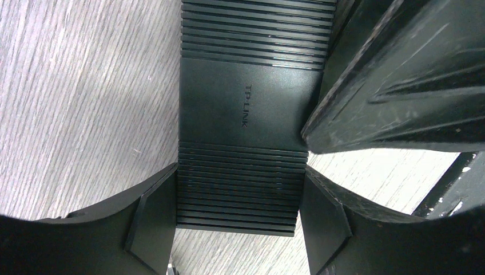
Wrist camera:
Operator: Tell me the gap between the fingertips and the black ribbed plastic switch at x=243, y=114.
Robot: 4.5 centimetres.
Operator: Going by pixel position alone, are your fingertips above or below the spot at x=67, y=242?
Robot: Above.
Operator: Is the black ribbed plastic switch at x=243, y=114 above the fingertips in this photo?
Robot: Yes.
